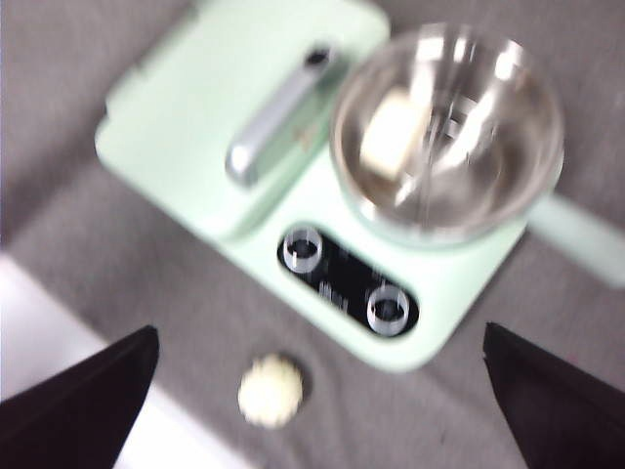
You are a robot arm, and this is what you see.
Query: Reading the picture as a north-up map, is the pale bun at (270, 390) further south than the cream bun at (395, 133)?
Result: yes
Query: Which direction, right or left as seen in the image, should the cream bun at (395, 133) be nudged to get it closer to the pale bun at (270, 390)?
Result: left
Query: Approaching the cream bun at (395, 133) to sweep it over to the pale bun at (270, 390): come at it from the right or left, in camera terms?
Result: right
